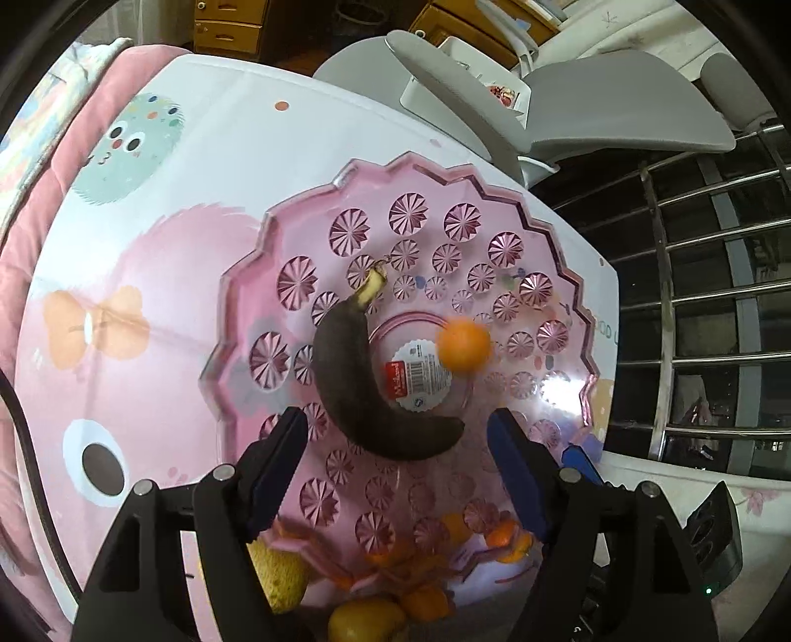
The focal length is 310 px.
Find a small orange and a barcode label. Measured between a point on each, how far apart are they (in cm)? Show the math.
Small orange: pixel (465, 343), depth ~ 21.5 cm
Barcode label: pixel (420, 381), depth ~ 22.3 cm
Offset across the image ~ 4.2 cm
Depth offset = 22.3 - 21.5 = 0.8 cm
Total distance = sqrt(offset across the image**2 + depth offset**2) = sqrt(4.2**2 + 0.8**2) = 4.3 cm
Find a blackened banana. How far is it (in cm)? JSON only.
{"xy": [366, 385], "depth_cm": 17.1}
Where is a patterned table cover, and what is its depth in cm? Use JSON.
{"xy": [149, 208], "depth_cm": 15.1}
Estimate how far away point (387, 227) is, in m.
0.18
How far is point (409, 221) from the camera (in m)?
0.19
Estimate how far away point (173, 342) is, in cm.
15.9
